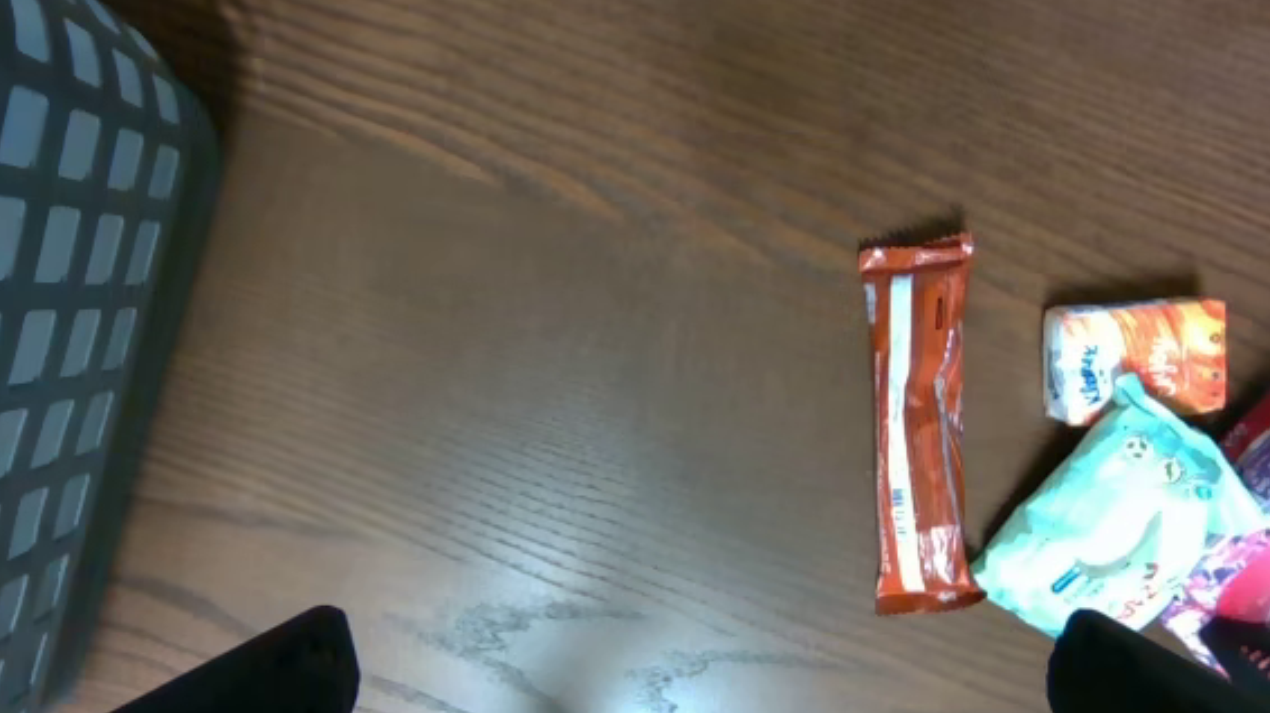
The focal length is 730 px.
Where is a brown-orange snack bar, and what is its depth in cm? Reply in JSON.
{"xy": [916, 276], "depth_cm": 33.6}
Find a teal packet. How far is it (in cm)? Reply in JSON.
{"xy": [1096, 548], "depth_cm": 32.7}
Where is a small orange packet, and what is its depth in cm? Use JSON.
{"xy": [1156, 337], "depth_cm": 32.6}
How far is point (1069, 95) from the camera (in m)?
0.35
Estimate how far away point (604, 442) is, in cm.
35.6
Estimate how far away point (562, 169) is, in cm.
34.5
